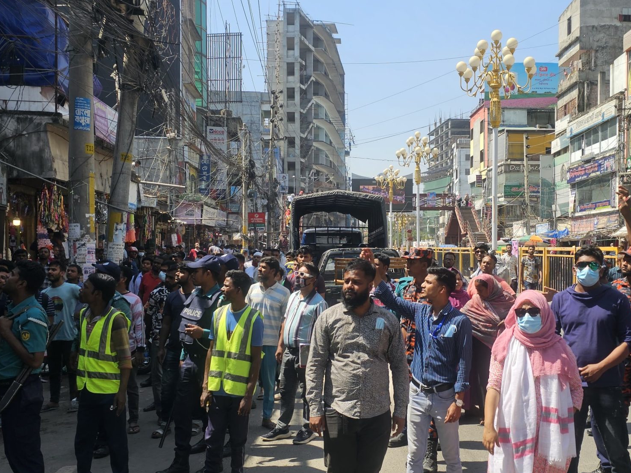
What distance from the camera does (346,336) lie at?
14.8ft

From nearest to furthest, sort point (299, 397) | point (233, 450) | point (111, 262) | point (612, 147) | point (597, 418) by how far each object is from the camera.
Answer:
point (597, 418) → point (233, 450) → point (111, 262) → point (299, 397) → point (612, 147)

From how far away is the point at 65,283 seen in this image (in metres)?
8.43

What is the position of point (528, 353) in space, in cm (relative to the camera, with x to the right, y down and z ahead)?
(126, 69, 414)

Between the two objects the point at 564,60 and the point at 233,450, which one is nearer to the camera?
the point at 233,450

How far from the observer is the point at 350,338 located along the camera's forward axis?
450cm

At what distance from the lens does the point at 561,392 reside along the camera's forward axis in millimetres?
4090

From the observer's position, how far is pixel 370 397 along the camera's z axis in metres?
4.43

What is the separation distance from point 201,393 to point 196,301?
80 centimetres

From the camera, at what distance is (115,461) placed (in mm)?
5490

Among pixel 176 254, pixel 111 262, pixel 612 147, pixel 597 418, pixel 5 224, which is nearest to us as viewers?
pixel 597 418

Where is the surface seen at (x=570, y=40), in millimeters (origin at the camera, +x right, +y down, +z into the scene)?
(20009, -15339, 55060)

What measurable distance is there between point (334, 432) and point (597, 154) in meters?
41.3

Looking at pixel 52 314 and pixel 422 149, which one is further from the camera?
pixel 422 149

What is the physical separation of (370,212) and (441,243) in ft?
108

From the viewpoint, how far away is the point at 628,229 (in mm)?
4736

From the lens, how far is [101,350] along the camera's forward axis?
5.42 meters

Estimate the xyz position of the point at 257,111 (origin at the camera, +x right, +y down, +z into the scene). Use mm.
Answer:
(-5498, -12069, 70769)

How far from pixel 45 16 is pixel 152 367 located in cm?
1179

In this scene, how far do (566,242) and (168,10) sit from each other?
748 inches

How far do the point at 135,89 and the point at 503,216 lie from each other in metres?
60.2

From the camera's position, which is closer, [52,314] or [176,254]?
[52,314]

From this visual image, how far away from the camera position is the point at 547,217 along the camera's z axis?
184 feet
